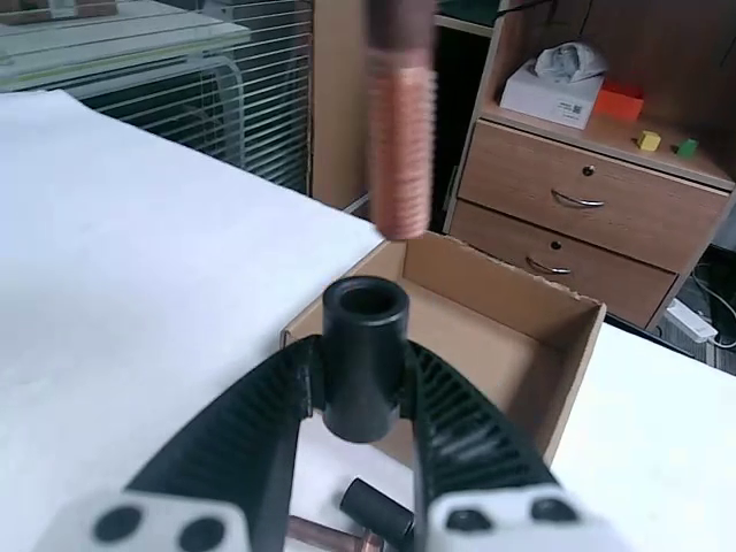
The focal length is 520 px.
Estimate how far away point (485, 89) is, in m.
1.144
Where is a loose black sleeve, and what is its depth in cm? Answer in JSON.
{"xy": [376, 511], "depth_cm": 24.8}
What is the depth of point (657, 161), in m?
1.046
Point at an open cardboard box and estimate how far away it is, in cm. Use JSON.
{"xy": [506, 335], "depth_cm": 38.4}
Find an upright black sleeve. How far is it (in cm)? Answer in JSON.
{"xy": [366, 344], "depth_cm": 11.5}
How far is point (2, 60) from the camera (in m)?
0.711
